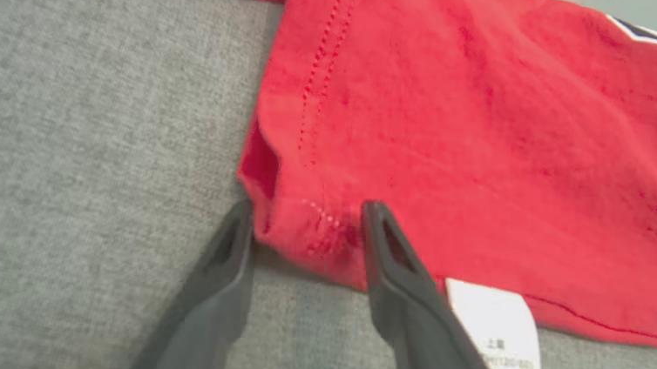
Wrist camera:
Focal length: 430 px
Looking through the camera, the garment at <523, 127> is about 153mm away.
Out of point <215, 326> and the white label at <501, 336>, the one further from the camera is the white label at <501, 336>.
Along the optical axis, point <541, 247> lies beyond point <112, 58> by 53mm.
Point <445, 166> has a depth from the camera of 137mm.
The depth at point <191, 157> is 97mm.
The distance between the camera and point <511, 298> comes out to 126mm.
Looking through the camera, point <444, 66> is about 141mm away.
Straight-line distance, the white label at <501, 336> to point <541, 247>: 46mm.
